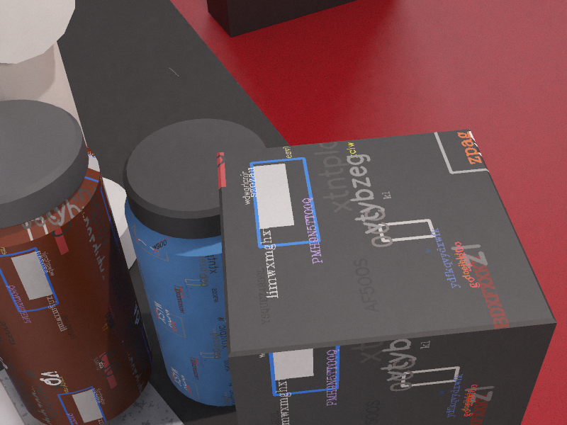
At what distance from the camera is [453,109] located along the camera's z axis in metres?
1.613

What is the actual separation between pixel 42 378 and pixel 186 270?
89mm

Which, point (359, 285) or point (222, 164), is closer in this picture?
point (359, 285)

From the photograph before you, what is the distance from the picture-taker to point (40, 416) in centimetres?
35.4

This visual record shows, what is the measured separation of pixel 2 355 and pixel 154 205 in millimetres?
109

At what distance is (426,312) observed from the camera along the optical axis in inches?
6.43

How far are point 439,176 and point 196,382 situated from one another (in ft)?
0.652

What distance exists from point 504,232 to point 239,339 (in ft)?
0.229

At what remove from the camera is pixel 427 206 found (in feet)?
0.614

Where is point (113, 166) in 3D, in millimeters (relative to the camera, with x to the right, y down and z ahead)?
(-116, -31, 505)

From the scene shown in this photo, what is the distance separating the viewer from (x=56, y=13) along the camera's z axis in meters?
0.320

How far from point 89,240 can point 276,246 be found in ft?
0.435

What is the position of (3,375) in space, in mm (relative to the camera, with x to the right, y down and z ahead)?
(-146, 85, 386)

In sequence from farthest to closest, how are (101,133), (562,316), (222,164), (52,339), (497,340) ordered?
(562,316)
(101,133)
(52,339)
(222,164)
(497,340)

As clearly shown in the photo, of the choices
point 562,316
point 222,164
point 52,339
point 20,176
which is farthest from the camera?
point 562,316

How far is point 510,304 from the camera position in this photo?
164 millimetres

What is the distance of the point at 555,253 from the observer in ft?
4.277

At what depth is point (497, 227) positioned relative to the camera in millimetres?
181

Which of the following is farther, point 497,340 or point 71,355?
point 71,355

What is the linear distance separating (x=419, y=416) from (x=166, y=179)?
146mm

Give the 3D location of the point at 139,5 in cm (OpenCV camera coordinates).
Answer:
(-12.9, -18.6, 66.4)

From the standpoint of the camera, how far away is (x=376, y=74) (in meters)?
1.720

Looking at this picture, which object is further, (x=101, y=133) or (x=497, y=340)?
(x=101, y=133)
